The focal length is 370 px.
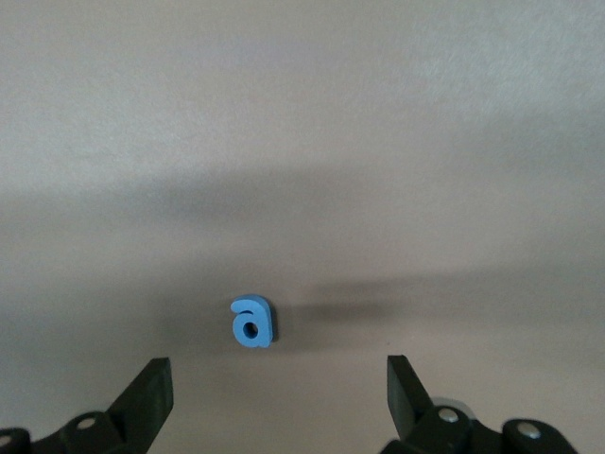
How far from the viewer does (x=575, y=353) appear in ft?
0.684

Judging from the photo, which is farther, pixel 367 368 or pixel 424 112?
pixel 367 368

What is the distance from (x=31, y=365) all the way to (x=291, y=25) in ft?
1.007

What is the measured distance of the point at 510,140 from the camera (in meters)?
0.188

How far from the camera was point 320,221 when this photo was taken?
215mm

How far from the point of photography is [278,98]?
0.202m

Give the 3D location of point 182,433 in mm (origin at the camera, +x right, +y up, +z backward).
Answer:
(-91, -153, -270)

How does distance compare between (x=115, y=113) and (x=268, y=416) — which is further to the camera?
(x=268, y=416)

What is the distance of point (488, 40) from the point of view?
17.9cm

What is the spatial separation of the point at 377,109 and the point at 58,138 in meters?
0.199

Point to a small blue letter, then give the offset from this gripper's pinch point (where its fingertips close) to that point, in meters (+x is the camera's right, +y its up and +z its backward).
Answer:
[251,323], offset (-0.024, -0.002, -0.074)

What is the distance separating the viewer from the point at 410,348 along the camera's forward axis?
0.736 feet

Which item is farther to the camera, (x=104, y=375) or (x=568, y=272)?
(x=104, y=375)

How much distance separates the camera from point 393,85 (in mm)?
191

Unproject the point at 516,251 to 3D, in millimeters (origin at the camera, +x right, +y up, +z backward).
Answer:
(117, -12, -201)

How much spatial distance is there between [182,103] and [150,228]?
8.1cm

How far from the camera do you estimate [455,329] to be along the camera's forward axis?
217 mm

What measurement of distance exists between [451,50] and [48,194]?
26.0cm
